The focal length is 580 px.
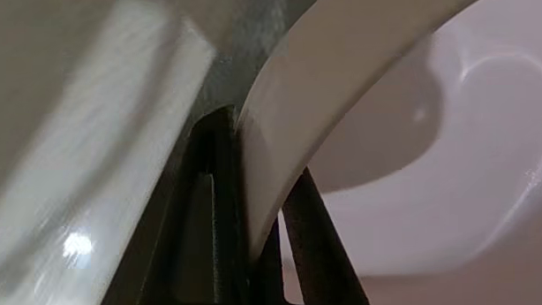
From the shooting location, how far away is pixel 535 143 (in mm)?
172

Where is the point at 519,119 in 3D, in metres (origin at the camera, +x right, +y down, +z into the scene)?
(0.066, -0.009, 0.169)

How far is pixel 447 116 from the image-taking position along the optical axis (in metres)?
0.167

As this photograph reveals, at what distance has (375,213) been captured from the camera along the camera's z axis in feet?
0.565

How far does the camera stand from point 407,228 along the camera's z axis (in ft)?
0.580

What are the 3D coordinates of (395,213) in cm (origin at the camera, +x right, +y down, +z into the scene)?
(3.5, 1.8, 17.4)

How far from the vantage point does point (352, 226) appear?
0.560 ft

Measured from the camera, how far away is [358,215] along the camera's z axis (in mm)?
171

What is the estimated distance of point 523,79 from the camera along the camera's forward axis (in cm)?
16.3

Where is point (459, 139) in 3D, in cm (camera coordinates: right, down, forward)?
(5.1, -0.4, 17.1)

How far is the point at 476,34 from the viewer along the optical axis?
15.6cm

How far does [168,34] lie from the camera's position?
0.655 ft
